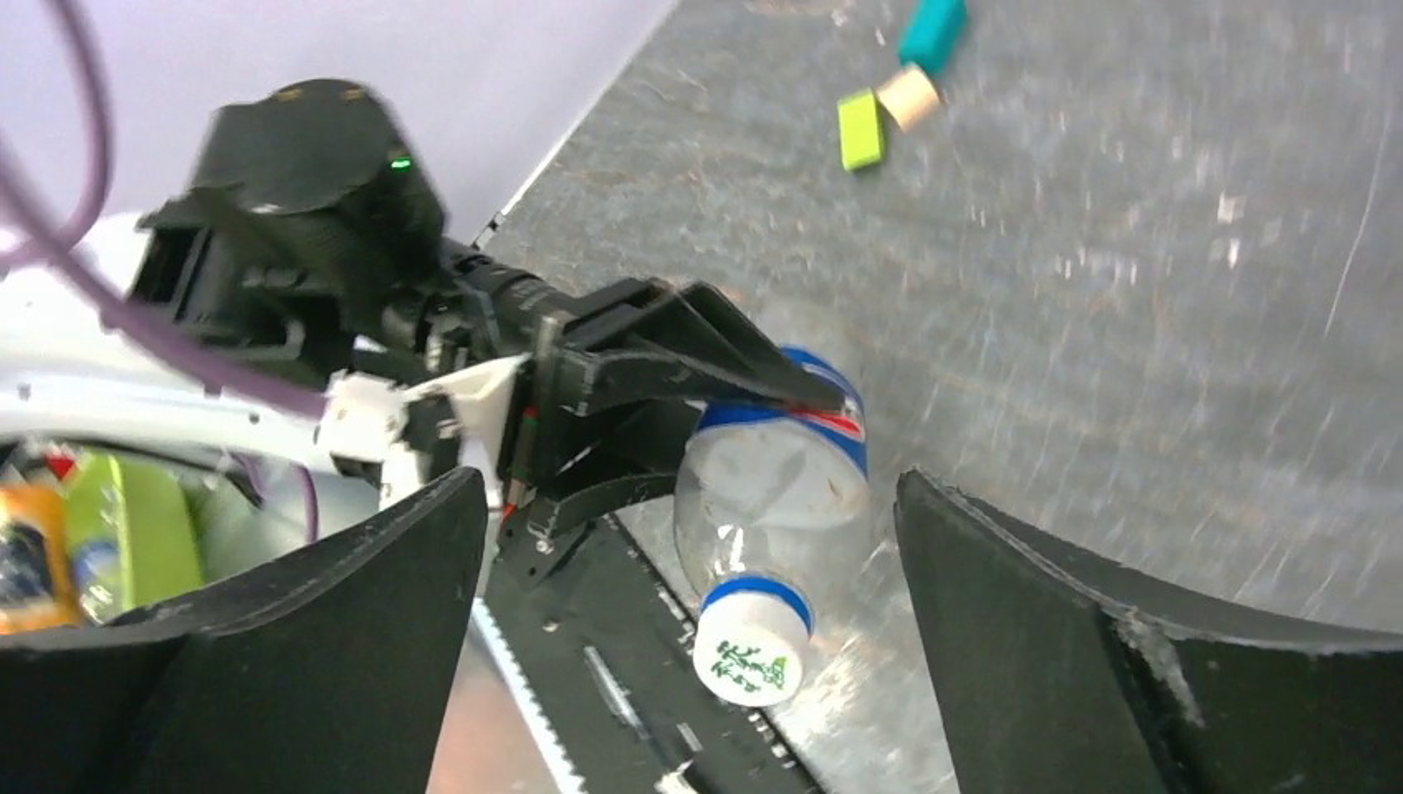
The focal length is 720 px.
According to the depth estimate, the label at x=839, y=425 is 11.3 inches from the camera.
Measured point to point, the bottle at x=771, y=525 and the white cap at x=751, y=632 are 1.8 inches apart.
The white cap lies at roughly 7.1 inches from the camera.
